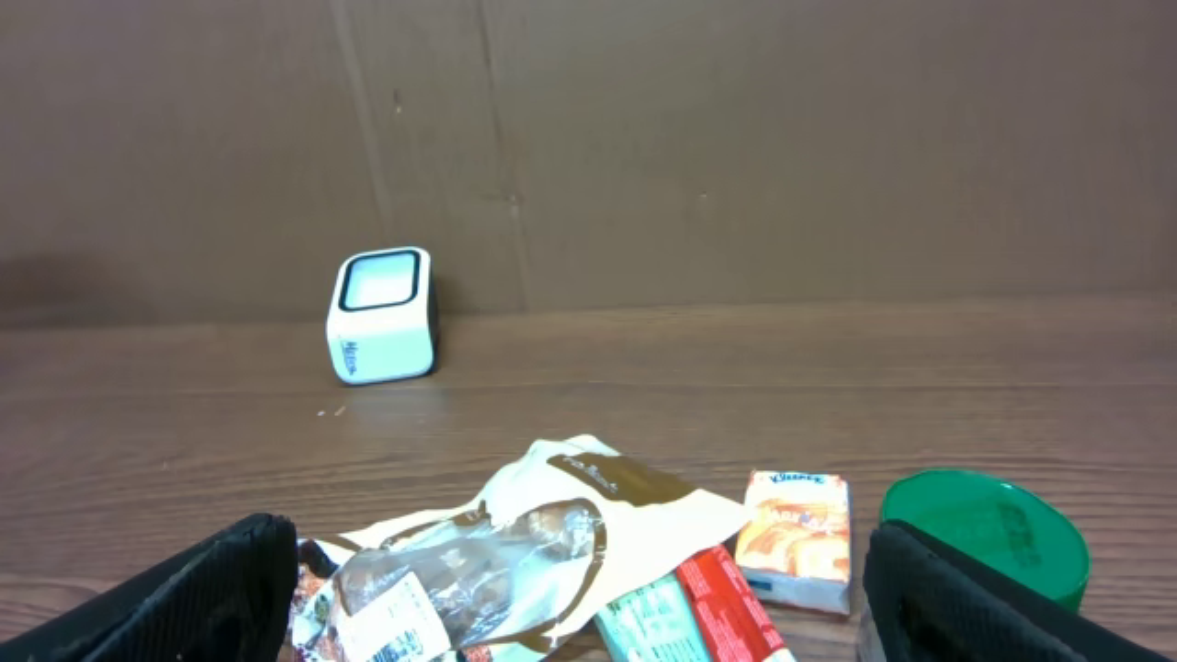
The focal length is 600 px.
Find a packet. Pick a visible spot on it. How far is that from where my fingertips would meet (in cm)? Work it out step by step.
Where the fingertips would meet: at (582, 547), depth ≈ 9.5 cm
Packet: at (795, 536), depth ≈ 29.5 cm
Ahead = object depth − fingertip depth = 29.5 − 9.5 = 20.0 cm
Right of the fingertips ≈ 10.6 cm
Down from the fingertips ≈ 6.8 cm
Straight-line distance = √(ahead² + right² + down²) = √(20.0² + 10.6² + 6.8²) = 23.6 cm
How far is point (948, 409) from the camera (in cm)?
41.9
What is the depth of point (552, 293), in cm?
64.4
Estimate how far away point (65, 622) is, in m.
0.061
